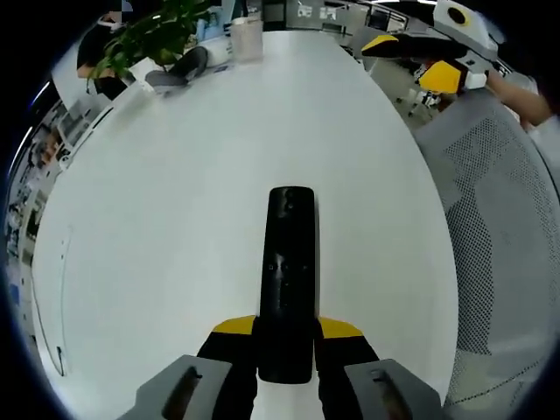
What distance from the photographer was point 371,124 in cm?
21.5

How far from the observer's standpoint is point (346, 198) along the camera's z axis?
0.544 feet

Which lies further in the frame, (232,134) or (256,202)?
(232,134)

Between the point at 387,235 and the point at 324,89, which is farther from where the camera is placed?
the point at 324,89

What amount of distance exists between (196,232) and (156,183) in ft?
0.324

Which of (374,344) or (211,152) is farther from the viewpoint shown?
(211,152)

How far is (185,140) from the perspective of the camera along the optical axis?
203mm

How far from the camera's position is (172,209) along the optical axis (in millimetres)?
162

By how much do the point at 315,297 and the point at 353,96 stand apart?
0.315 m

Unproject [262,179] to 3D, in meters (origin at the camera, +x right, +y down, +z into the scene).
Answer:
(-0.027, -0.046, 0.173)

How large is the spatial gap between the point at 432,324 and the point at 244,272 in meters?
0.181

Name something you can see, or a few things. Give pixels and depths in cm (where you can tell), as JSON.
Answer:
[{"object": "green potted plant", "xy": [153, 35]}, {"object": "white table", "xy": [157, 227], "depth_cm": 15.4}, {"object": "black remote control", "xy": [288, 276], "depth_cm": 11.6}, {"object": "clear container", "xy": [247, 37]}]

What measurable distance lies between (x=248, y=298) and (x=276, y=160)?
135 mm

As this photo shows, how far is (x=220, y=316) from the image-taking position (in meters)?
0.126

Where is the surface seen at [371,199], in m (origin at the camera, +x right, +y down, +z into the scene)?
(0.079, -0.027, 0.166)

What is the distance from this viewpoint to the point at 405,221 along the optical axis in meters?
0.157

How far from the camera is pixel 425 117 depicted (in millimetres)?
1533

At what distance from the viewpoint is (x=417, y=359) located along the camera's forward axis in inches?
4.15
